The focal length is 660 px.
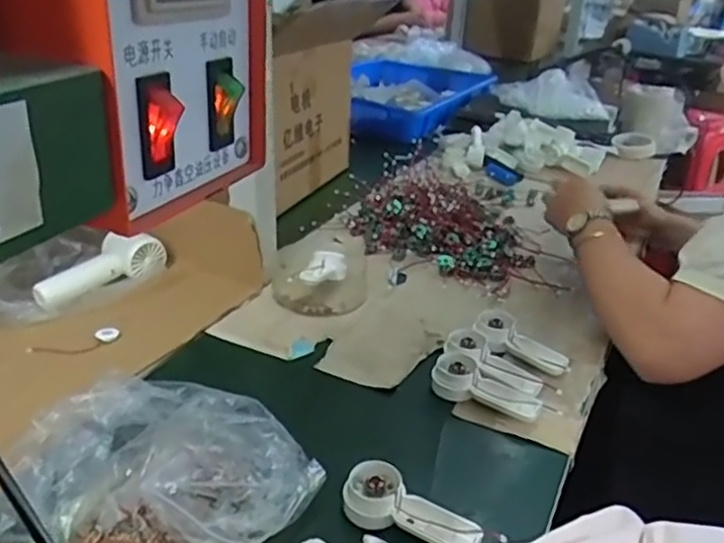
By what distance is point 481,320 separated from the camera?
2.376 feet

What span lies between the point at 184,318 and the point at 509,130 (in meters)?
0.866

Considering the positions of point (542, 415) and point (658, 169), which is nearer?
point (542, 415)

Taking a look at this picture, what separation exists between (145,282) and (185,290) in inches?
1.84

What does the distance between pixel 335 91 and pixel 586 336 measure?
61.4 cm

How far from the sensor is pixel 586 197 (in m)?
0.914

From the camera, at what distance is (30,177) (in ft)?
0.527

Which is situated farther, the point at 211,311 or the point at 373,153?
the point at 373,153

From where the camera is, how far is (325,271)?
0.805m

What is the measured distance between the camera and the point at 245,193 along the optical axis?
77.0 centimetres

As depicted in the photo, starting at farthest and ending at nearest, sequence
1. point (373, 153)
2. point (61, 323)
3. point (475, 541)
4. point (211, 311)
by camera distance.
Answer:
point (373, 153) → point (211, 311) → point (61, 323) → point (475, 541)

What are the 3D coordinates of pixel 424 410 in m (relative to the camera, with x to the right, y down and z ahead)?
(0.060, 0.134, 0.633)

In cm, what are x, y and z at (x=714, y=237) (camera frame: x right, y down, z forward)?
(36.5, -3.6, 66.6)

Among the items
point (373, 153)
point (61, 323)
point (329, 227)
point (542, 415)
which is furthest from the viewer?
point (373, 153)

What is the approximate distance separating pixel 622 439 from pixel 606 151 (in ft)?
2.500

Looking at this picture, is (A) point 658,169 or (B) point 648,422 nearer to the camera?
(B) point 648,422

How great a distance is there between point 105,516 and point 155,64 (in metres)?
0.384

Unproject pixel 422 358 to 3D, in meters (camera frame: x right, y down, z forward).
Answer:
(0.064, 0.092, 0.696)

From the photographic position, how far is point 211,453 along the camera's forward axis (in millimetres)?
533

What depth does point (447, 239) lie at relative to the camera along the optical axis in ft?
3.020

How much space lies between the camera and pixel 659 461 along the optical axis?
2.483 ft

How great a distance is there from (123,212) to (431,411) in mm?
483

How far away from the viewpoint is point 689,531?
13.37 inches
